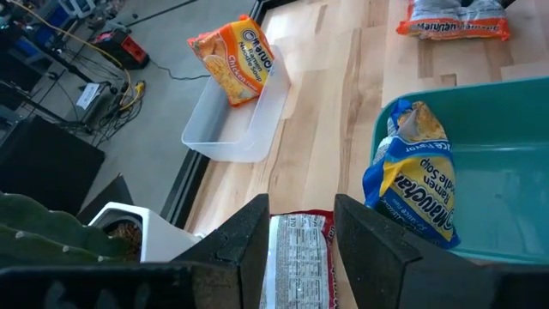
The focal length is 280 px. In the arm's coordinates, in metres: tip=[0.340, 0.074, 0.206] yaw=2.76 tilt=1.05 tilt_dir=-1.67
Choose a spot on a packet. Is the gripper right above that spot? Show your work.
Packet: at (295, 257)
Spot straight below the gripper: (384, 296)
Gap right in the picture ≈ -0.075 m
Gap up in the picture ≈ 0.038 m
Picture right, in the arm's axes = (cos(yaw), sin(yaw)) = (cos(2.76), sin(2.76)) = (-0.928, 0.372)
Picture up, in the arm's axes = (-sin(yaw), cos(yaw)) = (-0.372, -0.928)
Move = gap right * picture right + gap up * picture up = -0.075 * (-0.928, 0.372) + 0.038 * (-0.372, -0.928) = (0.055, -0.063) m
Goal = tip + move = (0.340, 0.074) + (0.055, -0.063) = (0.395, 0.011) m
Length of the move = sqrt(0.055^2 + (-0.063)^2) = 0.084 m
Lined up (within 0.02 m)? 0.084 >= 0.02, so no
